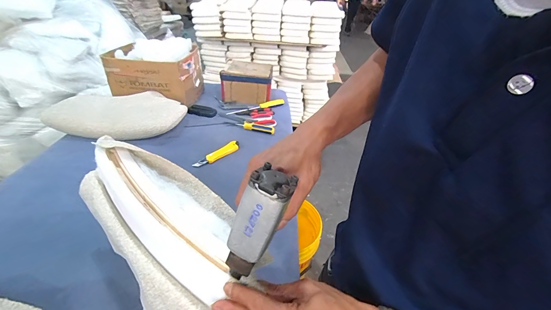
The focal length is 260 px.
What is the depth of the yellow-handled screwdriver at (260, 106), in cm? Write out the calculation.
Opposite edges: (225, 113), (284, 101)
Physical span across the line of sight ≈ 26.0 cm
Apparent span = √((284 - 225)² + (113 - 101)²) = 60 px
Distance from the camera = focal length × physical span / apparent span = 260 × 26.0 / 60 = 112.7 cm
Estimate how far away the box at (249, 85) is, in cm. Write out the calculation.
Opposite edges: (220, 82), (271, 82)
Physical span across the line of sight ≈ 22.8 cm
Apparent span = 271 - 220 = 51 px
Distance from the camera = focal length × physical span / apparent span = 260 × 22.8 / 51 = 116.2 cm
